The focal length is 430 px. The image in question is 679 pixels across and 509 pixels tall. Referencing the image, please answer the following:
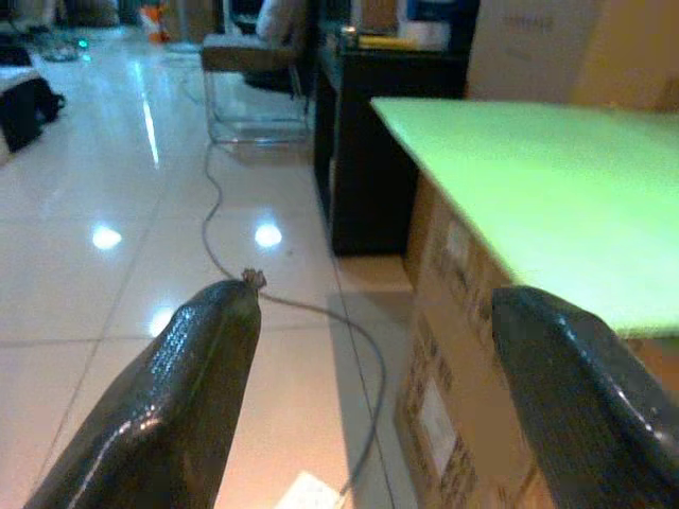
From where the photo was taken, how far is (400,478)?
72.6 cm

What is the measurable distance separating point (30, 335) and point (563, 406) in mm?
1092

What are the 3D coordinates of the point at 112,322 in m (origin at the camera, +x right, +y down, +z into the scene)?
(-0.506, 0.149, 0.947)

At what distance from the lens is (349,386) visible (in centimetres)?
86.9

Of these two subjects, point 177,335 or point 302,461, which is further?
point 302,461

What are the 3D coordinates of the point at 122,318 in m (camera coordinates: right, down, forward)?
(-0.492, 0.142, 0.962)

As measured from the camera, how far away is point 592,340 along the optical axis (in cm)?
7.0

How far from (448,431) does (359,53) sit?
756mm

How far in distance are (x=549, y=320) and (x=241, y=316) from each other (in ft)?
0.190

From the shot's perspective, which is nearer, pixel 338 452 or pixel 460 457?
pixel 460 457

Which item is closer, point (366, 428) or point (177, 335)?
point (177, 335)

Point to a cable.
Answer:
[312,308]

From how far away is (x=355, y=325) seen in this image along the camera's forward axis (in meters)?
1.006

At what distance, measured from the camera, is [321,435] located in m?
0.782

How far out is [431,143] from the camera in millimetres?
438

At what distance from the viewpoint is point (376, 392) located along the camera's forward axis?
863mm

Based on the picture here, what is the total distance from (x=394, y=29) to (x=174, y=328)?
4.043ft

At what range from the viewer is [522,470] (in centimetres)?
40.7
